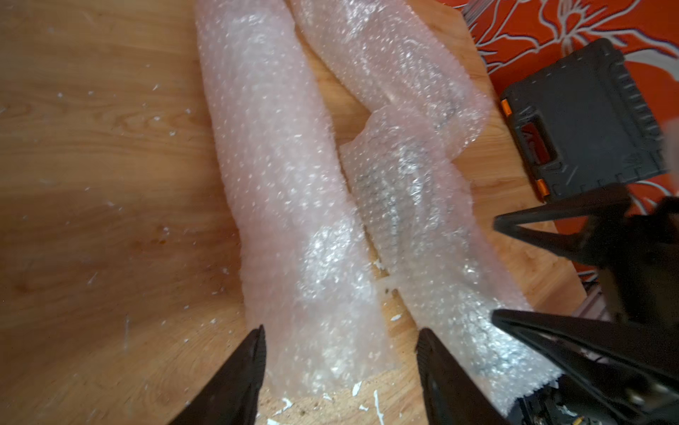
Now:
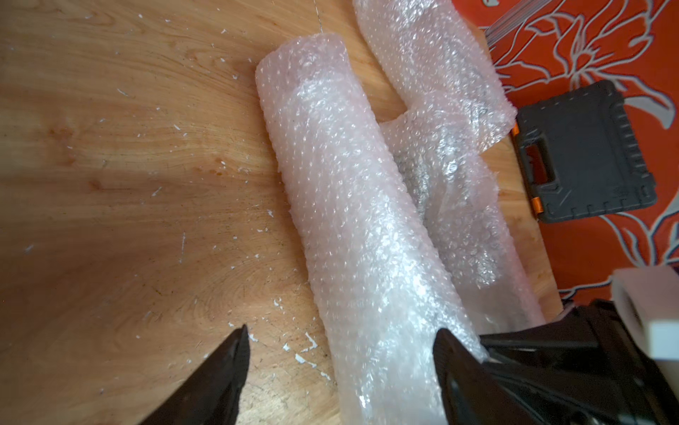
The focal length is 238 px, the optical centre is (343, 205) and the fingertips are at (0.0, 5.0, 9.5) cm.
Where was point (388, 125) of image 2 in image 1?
[348, 146]
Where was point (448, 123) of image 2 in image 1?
[406, 139]
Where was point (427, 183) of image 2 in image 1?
[395, 206]
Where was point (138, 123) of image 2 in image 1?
[66, 209]
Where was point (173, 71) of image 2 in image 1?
[101, 144]
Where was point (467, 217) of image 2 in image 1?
[439, 239]
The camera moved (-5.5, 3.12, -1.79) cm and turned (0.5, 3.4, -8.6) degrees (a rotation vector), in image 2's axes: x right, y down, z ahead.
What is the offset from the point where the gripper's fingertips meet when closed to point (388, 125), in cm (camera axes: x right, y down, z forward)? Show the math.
Same point in image 1: (348, 146)
Lens distortion: small
Corrected for the turn = (348, 146) rotated by (-0.5, -3.4, 8.6) degrees = (343, 149)
Parallax in x = 343 - 388 = -45 px
Pixels from centre = 343 - 343 = 0 px
Depth = (focal length * move right - pixels from centre * move ahead) / parallax = (238 * (-5.5) - 0 * (-1.79)) / (-45) = (-1309 - 0) / (-45) = -1309 / (-45) = 29.1 cm
Right of the camera: about 5.5 cm
Down from the camera: about -9.2 cm
Offset = (right, down, depth) - fingertips = (5.5, -9.2, 29.1) - (0.0, 5.0, 9.5) = (5.5, -14.2, 19.6) cm
Between the fingers? no
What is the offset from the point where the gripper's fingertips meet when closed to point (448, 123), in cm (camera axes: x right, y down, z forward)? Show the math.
Same point in image 1: (406, 139)
Lens distortion: small
Corrected for the turn = (406, 139) rotated by (-0.5, -3.4, 8.6) degrees = (400, 151)
Parallax in x = 400 - 448 = -48 px
Pixels from centre = 400 - 343 = 57 px
Depth = (focal length * move right - pixels from centre * move ahead) / parallax = (238 * (-5.5) - 57 * (-1.79)) / (-48) = (-1309 - (-102.03)) / (-48) = -1206.97 / (-48) = 25.1 cm
Right of the camera: about 11.2 cm
Down from the camera: about -8.1 cm
Offset = (right, down, depth) - fingertips = (11.2, -8.1, 25.1) - (0.0, 5.0, 9.5) = (11.2, -13.1, 15.6) cm
Between the fingers? no
